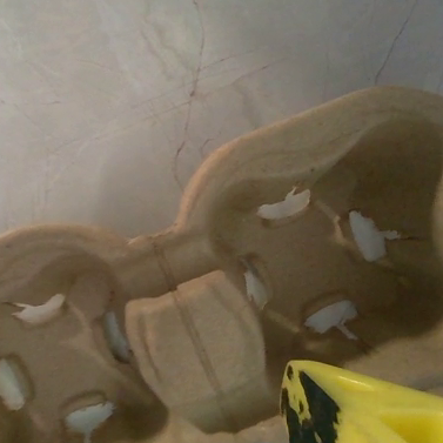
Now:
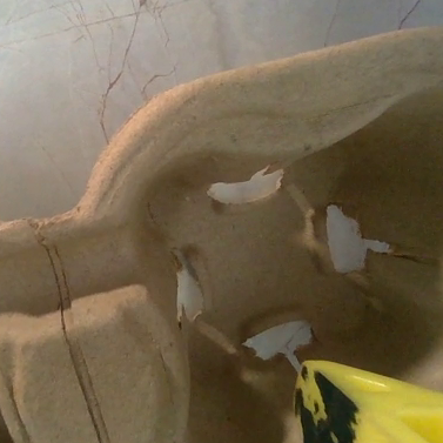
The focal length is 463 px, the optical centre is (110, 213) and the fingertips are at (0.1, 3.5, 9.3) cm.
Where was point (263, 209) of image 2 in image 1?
[300, 221]
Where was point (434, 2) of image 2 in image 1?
[397, 60]
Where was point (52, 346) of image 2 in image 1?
[169, 311]
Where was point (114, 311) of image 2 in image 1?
[205, 286]
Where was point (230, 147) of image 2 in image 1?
[262, 175]
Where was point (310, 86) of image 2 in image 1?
[305, 132]
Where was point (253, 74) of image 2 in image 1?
[267, 131]
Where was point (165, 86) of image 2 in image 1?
[215, 145]
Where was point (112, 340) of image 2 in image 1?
[207, 304]
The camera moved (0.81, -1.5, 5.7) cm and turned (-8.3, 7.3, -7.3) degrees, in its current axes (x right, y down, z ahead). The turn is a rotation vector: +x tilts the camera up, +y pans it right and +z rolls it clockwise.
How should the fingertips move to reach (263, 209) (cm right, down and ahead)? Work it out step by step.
Same point in image 1: (300, 221)
Lens distortion: small
With the camera's turn undone = (300, 221) rotated by (8.3, -7.3, 7.3) degrees = (237, 174)
Parallax in y = 174 - 209 = -35 px
Pixels from centre = 174 - 213 = -39 px
Depth = (focal length × move down - pixels from centre × move ahead) / parallax = (463 × (-1.5) - (-39) × 5.7) / (-35) = (-694.5 - (-222.3)) / (-35) = -472.2 / (-35) = 13.5 cm
Right of the camera = (x - centre x) × depth / focal length = (263 - 110) × 13.5 / 463 = 4.5 cm
Down from the camera = (y - centre y) × depth / focal length = (209 - 213) × 13.5 / 463 = -0.1 cm
Offset = (right, down, depth) - fingertips = (4.5, -0.1, 13.5) - (0.1, 3.5, 9.3) = (4.4, -3.6, 4.2) cm
Between the fingers? no
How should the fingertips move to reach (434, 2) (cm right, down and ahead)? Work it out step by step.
Same point in image 1: (397, 60)
Lens distortion: small
With the camera's turn undone = (397, 60) rotated by (8.3, -7.3, 7.3) degrees = (354, 30)
Parallax in x = 354 - 434 = -80 px
Pixels from centre = 354 - 110 = 244 px
Depth = (focal length × move right - pixels from centre × move ahead) / parallax = (463 × 0.81 - 244 × 5.7) / (-80) = (375.03 - 1390.8) / (-80) = -1015.77 / (-80) = 12.7 cm
Right of the camera = (x - centre x) × depth / focal length = (434 - 110) × 12.7 / 463 = 8.9 cm
Down from the camera = (y - centre y) × depth / focal length = (2 - 213) × 12.7 / 463 = -5.8 cm
Offset = (right, down, depth) - fingertips = (8.9, -5.8, 12.7) - (0.1, 3.5, 9.3) = (8.8, -9.3, 3.4) cm
Between the fingers? no
